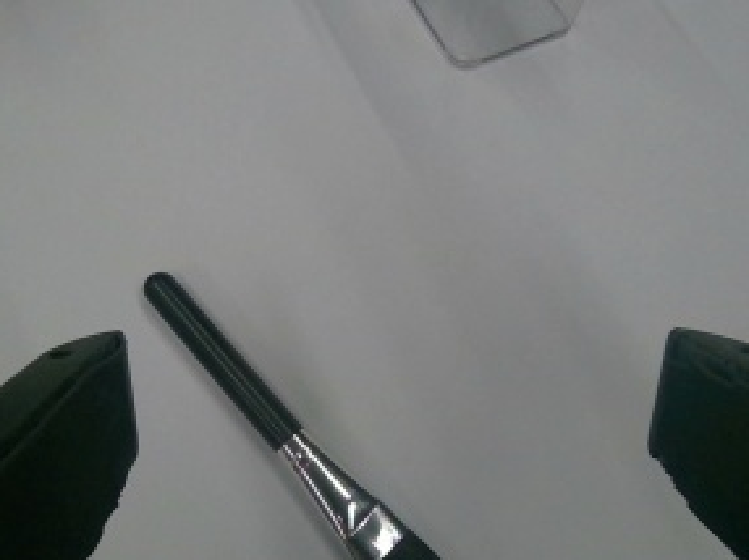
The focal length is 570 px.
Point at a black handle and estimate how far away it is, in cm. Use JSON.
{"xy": [237, 380], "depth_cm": 18.6}
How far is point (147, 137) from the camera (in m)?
0.23
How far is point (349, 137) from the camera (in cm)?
22.7
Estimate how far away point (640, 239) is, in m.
0.22
